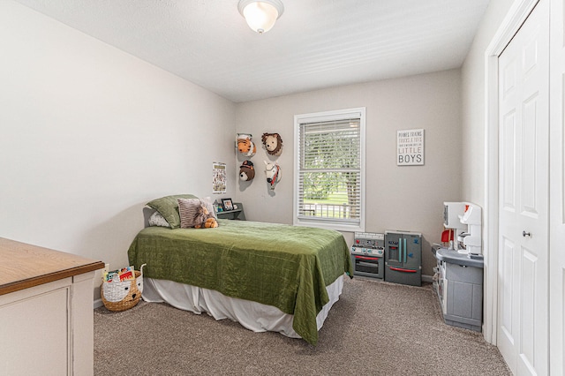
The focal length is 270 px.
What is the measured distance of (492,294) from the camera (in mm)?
2098

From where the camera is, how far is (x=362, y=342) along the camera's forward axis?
212 centimetres

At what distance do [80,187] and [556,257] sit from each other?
3495 mm

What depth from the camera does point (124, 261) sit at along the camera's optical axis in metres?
2.98

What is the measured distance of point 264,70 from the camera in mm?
3428

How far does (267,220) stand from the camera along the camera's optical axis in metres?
4.57

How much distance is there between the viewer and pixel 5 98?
2092 millimetres

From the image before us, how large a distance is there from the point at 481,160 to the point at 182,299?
309cm

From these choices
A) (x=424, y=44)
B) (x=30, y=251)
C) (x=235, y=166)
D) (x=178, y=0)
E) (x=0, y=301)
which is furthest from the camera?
(x=235, y=166)

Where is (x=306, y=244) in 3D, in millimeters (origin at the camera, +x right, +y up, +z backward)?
(204, -478, -2246)

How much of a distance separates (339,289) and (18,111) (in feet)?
10.8

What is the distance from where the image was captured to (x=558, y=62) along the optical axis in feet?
4.16

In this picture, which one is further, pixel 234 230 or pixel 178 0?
pixel 234 230

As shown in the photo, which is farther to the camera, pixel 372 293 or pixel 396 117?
pixel 396 117

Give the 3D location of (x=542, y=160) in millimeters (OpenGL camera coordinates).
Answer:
(1375, 147, -1415)

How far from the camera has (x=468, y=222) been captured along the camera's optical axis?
91.9 inches

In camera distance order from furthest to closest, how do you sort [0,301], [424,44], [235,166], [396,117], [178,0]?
[235,166], [396,117], [424,44], [178,0], [0,301]

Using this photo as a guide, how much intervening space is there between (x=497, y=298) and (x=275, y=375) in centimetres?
177

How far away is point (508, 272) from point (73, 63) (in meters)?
4.02

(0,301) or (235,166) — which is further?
(235,166)

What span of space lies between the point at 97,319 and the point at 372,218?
339 centimetres

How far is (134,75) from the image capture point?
3.07 metres

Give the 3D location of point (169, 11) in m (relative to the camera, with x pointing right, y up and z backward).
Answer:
(-0.95, 1.48, -2.25)
